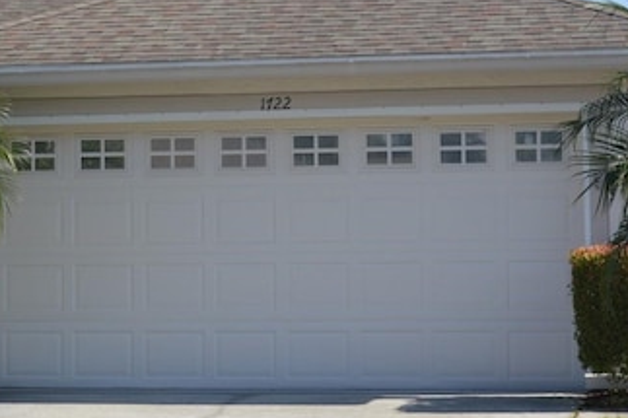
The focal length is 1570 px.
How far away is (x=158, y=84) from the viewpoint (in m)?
15.2

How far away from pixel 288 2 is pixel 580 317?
4664 mm

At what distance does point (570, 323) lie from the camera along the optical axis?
1471cm

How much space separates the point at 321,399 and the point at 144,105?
3391 mm

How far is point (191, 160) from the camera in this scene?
611 inches

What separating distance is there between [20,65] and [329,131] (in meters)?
3.05

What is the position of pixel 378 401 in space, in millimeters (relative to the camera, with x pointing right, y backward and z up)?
(585, -14308, -1753)

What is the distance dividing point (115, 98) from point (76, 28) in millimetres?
952

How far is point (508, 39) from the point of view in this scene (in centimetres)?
1457

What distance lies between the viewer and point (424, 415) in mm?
13377

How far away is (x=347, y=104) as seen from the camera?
591 inches

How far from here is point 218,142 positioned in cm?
1548

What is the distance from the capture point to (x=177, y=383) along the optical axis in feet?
50.9

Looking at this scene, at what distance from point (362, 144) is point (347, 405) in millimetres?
2609

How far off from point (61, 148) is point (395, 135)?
3.38 m

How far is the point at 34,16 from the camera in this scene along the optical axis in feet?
55.9

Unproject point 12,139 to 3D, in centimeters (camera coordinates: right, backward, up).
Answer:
(-301, -1571, 70)

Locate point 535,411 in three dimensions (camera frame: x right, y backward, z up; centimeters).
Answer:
(189, -1339, -172)
